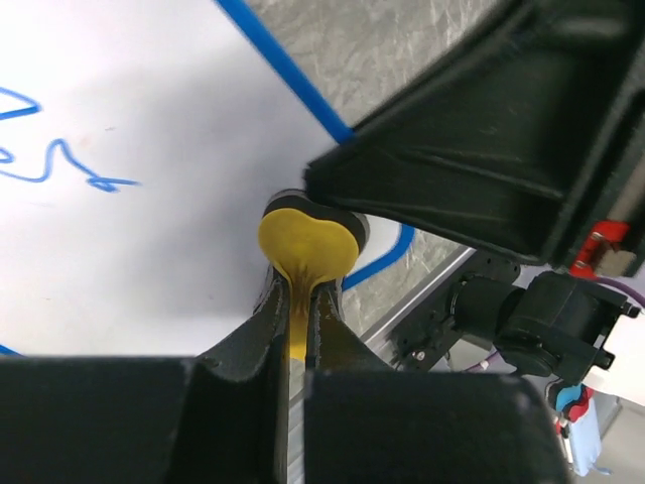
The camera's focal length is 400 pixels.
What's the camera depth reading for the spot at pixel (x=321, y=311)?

11.0 centimeters

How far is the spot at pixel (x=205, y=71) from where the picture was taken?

12.9 centimeters

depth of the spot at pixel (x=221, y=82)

13.0 centimeters

